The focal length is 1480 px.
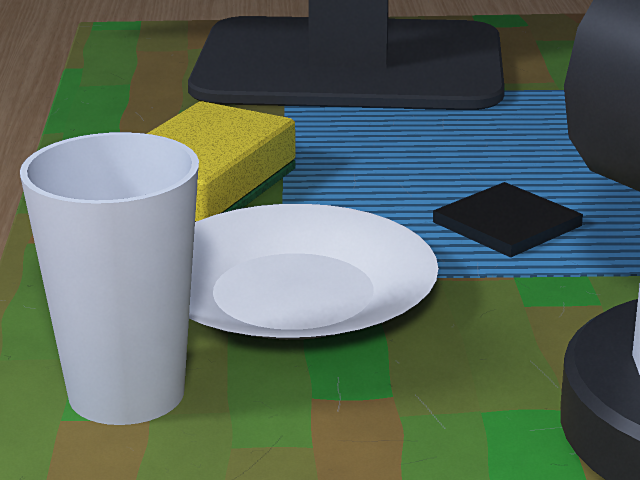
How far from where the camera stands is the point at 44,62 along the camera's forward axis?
296.1cm

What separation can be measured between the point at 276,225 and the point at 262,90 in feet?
0.72

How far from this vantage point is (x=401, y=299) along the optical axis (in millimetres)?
731

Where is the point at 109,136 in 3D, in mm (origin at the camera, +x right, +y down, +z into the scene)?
(-95, -47, 665)

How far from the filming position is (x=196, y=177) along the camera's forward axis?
63.0cm

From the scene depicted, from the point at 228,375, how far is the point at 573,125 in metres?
0.21

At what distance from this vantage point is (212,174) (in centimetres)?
82.3

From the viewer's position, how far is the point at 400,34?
1113mm

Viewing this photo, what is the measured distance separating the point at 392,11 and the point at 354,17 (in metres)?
2.25

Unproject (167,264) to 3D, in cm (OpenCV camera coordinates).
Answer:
(-6.5, 1.0, 62.8)

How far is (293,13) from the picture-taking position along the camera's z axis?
3241 millimetres

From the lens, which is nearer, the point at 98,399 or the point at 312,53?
the point at 98,399

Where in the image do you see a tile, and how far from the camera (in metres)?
[507,219], 0.829 metres

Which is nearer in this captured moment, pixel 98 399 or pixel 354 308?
pixel 98 399

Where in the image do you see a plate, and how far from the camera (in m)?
(305,270), 0.782 m

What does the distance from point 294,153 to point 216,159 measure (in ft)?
0.25

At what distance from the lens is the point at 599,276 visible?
785mm

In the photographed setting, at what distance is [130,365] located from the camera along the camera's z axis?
64.4 cm
